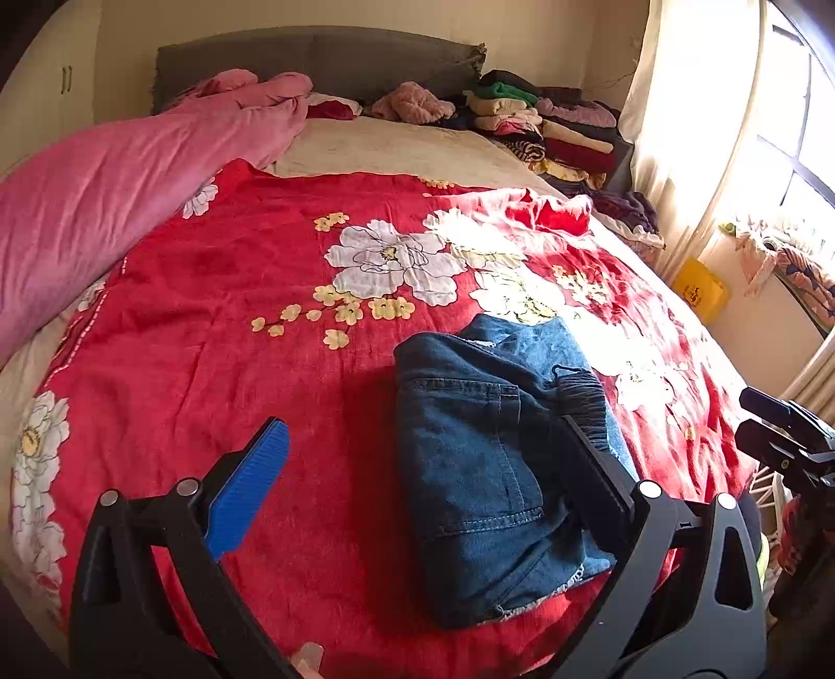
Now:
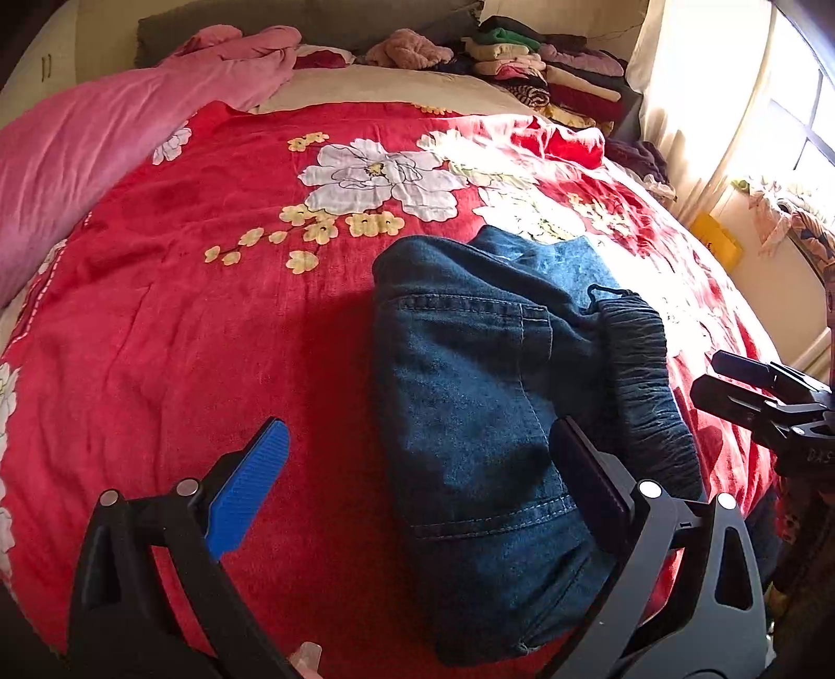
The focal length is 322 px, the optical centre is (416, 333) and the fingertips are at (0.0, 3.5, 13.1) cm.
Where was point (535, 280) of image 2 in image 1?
[512, 365]
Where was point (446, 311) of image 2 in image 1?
[449, 390]
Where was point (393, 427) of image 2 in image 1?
[413, 467]
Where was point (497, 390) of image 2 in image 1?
[482, 443]
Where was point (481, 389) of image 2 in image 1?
[471, 443]
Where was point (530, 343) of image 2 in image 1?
[505, 412]
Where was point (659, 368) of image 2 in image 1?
[599, 426]
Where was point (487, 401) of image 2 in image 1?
[475, 451]
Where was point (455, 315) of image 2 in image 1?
[455, 393]
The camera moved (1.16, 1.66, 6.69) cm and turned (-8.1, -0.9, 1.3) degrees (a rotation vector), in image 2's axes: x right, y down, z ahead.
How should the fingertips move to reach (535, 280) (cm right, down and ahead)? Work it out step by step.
In image 1: (512, 365)
Lens distortion: too large to triangulate
Estimated depth ≈ 15.0 cm
Right of the camera ≈ 5.9 cm
Down from the camera ≈ -2.6 cm
From the fingertips = (right, down, depth) − fingertips = (5.9, -2.6, 15.0) − (0.0, 3.5, 13.1) = (5.9, -6.1, 1.9) cm
If I closed now, would that point be between the fingertips? no
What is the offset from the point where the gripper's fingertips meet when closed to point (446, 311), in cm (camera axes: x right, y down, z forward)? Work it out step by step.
In image 1: (449, 390)
Lens distortion: small
With the camera's turn undone = (449, 390) rotated by (8.1, 0.9, -1.3) degrees = (454, 343)
Parallax in y = 343 − 311 = 32 px
Pixels from centre = 343 − 333 = 10 px
Depth = (focal length × move down − pixels from centre × move ahead) / parallax = (322 × 1.66 − 10 × 6.69) / 32 = (534.52 − 66.9) / 32 = 467.62 / 32 = 14.6 cm
Right of the camera = (x − centre x) × depth / focal length = (446 − 416) × 14.6 / 322 = 1.4 cm
Down from the camera = (y − centre y) × depth / focal length = (311 − 333) × 14.6 / 322 = -1.0 cm
From the fingertips = (right, down, depth) − fingertips = (1.4, -1.0, 14.6) − (0.0, 3.5, 13.1) = (1.4, -4.5, 1.5) cm
If I closed now, would that point be between the fingertips? no
